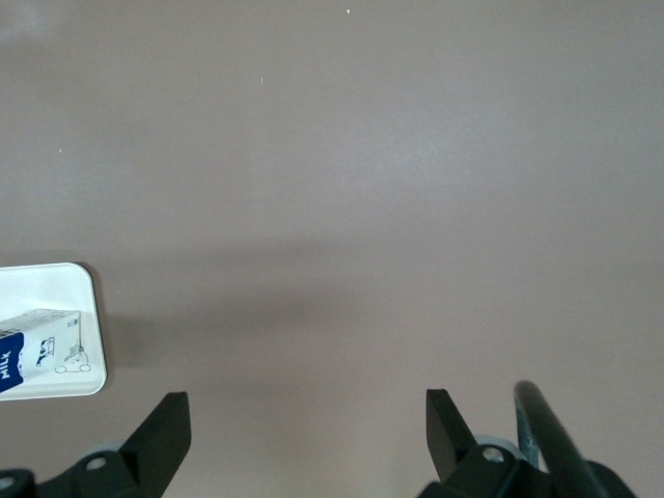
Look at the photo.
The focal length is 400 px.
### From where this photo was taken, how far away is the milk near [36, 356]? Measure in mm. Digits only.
579

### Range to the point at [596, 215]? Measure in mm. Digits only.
599

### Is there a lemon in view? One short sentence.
No, there is no lemon in view.

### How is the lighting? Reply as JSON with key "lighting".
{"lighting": "soft and diffuse, with faint shadows and a mild sheen on the surface"}

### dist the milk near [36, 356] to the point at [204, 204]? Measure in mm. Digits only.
327

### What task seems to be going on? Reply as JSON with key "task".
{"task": "possibly picking up a carton from a tray or placing it there"}

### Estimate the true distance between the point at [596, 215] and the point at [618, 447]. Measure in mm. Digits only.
388

